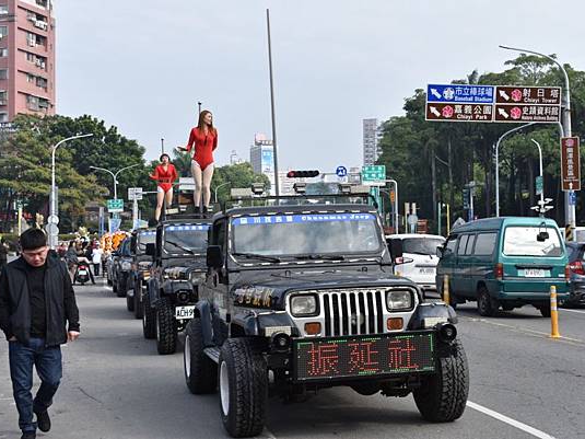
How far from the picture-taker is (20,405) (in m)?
7.48

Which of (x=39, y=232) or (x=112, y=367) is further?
(x=112, y=367)

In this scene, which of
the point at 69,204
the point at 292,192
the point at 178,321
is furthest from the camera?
the point at 69,204

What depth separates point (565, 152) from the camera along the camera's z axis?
3024cm

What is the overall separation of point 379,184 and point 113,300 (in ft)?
89.0

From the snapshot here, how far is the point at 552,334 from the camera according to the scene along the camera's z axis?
1504 cm

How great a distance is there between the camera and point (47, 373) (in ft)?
25.0

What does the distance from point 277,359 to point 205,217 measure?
341 inches

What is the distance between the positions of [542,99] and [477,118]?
2.26m

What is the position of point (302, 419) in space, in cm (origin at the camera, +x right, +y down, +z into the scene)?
(9, 185, 840)

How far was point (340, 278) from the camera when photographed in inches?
302

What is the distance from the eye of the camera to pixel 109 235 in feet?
157

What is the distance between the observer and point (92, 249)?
41.8 metres

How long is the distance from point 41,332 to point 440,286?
49.9ft

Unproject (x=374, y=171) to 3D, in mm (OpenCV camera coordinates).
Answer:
(5341, -3133, 59073)

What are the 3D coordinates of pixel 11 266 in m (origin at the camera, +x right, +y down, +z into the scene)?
(-2.31, 0.39, 7.49)

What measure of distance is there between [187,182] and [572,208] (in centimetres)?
1435

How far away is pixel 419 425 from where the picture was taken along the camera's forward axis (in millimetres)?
7923

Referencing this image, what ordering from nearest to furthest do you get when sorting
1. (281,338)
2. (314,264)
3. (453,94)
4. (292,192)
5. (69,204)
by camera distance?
(281,338) → (314,264) → (292,192) → (453,94) → (69,204)

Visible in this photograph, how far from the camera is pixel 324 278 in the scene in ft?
25.5

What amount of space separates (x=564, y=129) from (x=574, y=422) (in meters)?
24.2

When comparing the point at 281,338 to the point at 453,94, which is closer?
the point at 281,338

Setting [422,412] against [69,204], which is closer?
[422,412]
